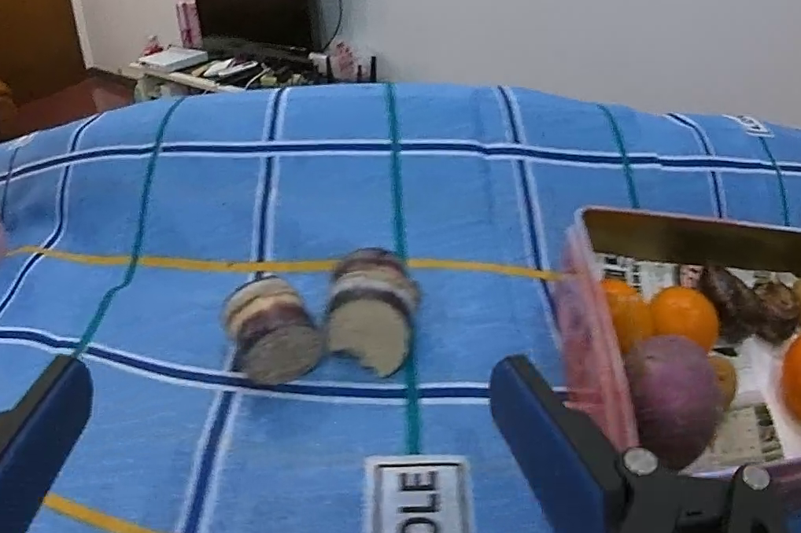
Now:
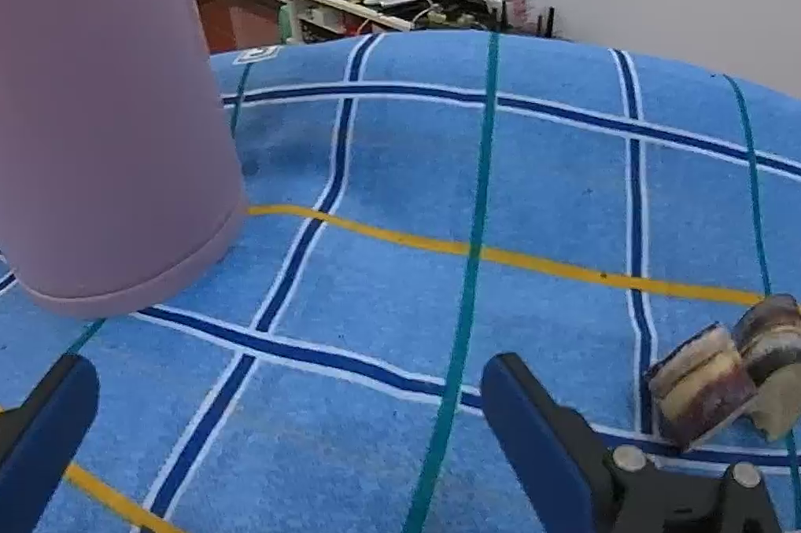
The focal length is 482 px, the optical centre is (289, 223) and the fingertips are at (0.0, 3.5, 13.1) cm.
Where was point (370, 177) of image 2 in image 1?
[77, 219]
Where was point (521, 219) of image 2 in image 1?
[168, 232]
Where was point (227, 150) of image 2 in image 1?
out of view
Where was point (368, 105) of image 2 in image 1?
[79, 168]
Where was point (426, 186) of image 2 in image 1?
[109, 219]
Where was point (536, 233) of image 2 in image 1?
[178, 241]
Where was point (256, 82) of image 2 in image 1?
[19, 162]
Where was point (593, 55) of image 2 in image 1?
[252, 98]
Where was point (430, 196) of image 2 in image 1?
[111, 226]
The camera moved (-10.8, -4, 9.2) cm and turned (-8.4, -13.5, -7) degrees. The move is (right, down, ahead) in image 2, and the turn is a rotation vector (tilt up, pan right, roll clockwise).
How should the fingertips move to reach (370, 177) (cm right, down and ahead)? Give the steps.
In image 1: (77, 219)
Lens distortion: too large to triangulate
Depth by eye ≈ 24.2 cm
Right of the camera = (x − centre x) × depth ÷ focal length = (370 − 289) × 24.2 ÷ 482 = 4.1 cm
Down from the camera = (y − centre y) × depth ÷ focal length = (177 − 223) × 24.2 ÷ 482 = -2.3 cm
From the fingertips = (right, down, depth) − fingertips = (4.1, -2.3, 24.2) − (0.0, 3.5, 13.1) = (4.1, -5.8, 11.1) cm
Between the fingers? no
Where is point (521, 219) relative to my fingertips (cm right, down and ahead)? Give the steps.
In image 1: (168, 232)
Lens distortion: too large to triangulate
Depth by eye ≈ 20.2 cm
Right of the camera ≈ 10.6 cm
Down from the camera ≈ -0.2 cm
From the fingertips = (right, down, depth) − fingertips = (10.6, -0.2, 20.2) − (0.0, 3.5, 13.1) = (10.6, -3.7, 7.1) cm
Between the fingers? no
